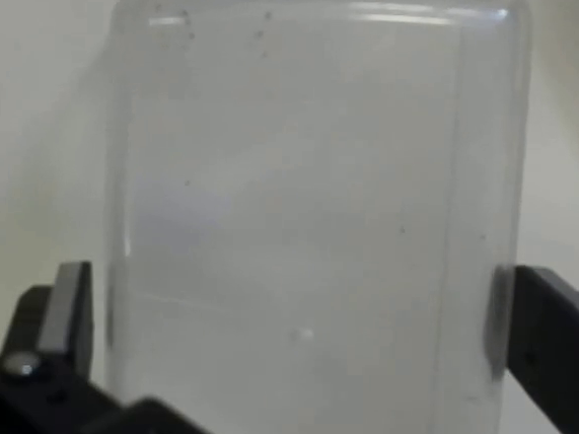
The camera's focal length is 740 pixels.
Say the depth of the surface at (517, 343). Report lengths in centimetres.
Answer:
16.4 cm
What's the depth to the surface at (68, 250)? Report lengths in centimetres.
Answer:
21.6 cm
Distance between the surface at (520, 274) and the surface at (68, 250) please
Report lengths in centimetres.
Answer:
12.4 cm
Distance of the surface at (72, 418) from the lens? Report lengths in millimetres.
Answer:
100 mm
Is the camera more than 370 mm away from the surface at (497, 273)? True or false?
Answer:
False
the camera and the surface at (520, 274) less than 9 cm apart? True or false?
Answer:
False
